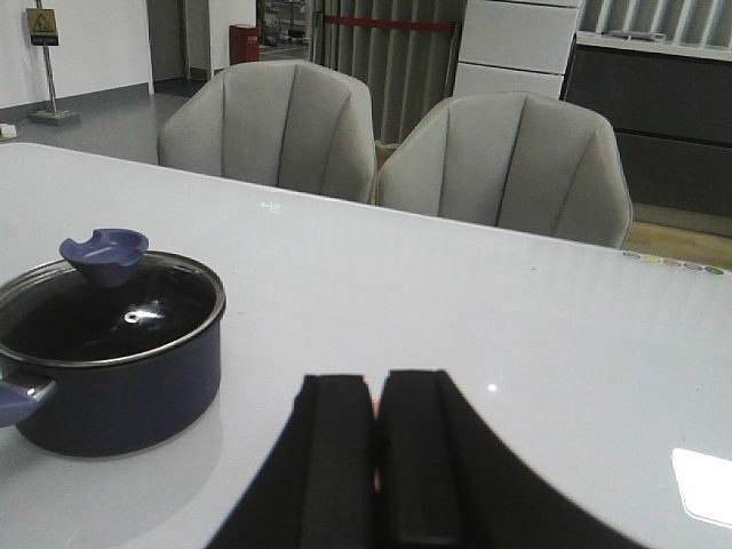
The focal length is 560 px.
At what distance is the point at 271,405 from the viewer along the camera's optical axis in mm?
486

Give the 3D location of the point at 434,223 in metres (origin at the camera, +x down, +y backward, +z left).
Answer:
(-0.062, -0.879, -0.100)

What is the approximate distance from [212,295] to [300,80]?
848mm

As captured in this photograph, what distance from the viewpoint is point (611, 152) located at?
3.355 ft

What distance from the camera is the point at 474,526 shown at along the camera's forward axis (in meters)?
0.07

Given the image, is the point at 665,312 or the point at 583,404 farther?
the point at 665,312

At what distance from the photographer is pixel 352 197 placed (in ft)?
3.68

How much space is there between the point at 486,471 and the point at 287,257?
0.67m

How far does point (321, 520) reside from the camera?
0.246 ft

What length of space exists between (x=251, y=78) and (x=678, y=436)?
1044mm

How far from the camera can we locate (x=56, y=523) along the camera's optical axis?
0.37 meters

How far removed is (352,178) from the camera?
3.663ft

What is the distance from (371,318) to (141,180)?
1.790 feet

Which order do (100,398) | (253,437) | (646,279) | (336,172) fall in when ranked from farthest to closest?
1. (336,172)
2. (646,279)
3. (253,437)
4. (100,398)

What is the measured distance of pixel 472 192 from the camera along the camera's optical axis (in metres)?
1.14

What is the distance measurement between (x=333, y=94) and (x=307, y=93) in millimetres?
64

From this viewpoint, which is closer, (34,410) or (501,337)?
(34,410)

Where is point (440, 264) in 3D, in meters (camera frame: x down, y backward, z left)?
(0.003, -0.755, -0.095)

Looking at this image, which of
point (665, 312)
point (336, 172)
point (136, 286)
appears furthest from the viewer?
point (336, 172)

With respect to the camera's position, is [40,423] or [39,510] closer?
[39,510]

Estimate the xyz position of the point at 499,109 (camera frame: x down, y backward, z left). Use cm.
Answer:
(-30.8, -112.6, -25.8)

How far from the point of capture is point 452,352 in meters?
0.58

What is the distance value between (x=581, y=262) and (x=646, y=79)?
2281 mm
